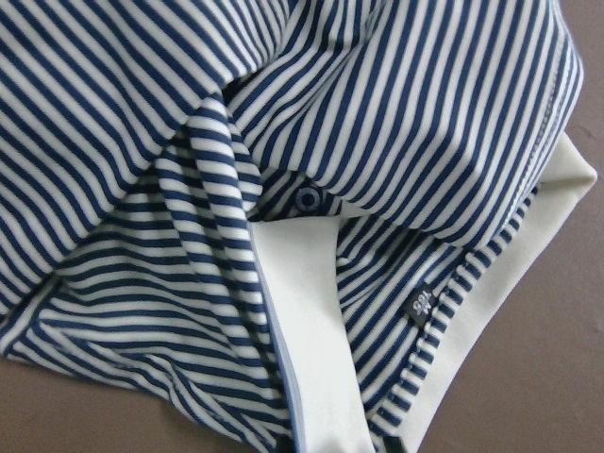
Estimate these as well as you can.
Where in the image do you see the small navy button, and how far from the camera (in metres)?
308,199, 0.172 metres
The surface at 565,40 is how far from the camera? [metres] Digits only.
0.164
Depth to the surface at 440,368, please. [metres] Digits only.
0.182
